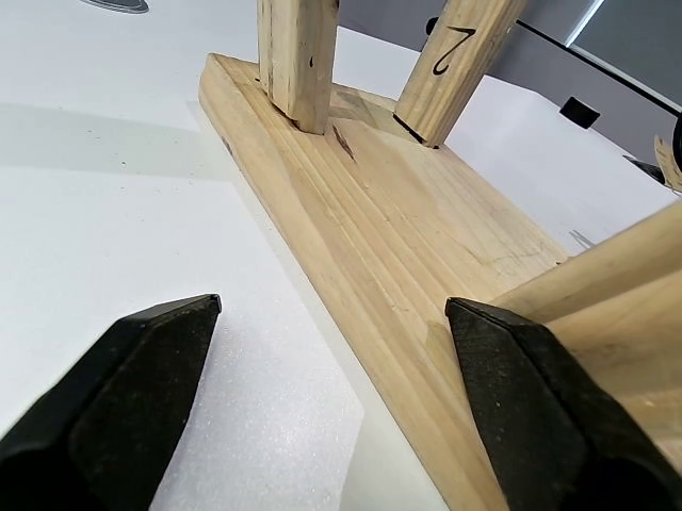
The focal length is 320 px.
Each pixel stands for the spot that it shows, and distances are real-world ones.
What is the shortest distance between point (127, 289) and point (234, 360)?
0.039 meters

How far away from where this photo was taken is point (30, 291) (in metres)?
0.086

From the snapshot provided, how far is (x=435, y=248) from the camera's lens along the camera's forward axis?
0.445ft

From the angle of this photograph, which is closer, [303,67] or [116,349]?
[116,349]

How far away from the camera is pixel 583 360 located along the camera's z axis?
0.076 meters

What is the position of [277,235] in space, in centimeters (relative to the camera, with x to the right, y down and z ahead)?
(-2.5, -1.7, 12.8)

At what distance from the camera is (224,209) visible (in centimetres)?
13.0

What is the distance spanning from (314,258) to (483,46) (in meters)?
0.185

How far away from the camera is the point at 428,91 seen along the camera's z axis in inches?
8.11

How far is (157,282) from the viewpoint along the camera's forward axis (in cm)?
10.4

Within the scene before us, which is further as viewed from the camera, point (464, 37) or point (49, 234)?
point (464, 37)

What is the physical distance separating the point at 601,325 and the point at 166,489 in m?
0.102

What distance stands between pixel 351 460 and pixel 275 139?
122mm

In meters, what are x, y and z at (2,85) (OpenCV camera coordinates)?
(-0.140, -0.080, 0.129)

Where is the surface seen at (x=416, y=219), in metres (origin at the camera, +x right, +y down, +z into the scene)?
(0.034, -0.027, 0.146)

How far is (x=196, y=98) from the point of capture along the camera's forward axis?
187 mm

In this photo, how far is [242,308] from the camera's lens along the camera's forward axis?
10.9cm

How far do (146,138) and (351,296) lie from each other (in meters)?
0.123

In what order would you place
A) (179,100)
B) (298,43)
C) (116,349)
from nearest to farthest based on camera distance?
(116,349) → (298,43) → (179,100)

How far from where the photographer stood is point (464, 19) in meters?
0.201

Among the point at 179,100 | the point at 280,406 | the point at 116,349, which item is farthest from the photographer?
the point at 179,100

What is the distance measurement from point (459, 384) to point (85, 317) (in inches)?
4.10

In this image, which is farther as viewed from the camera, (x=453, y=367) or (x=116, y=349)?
(x=453, y=367)
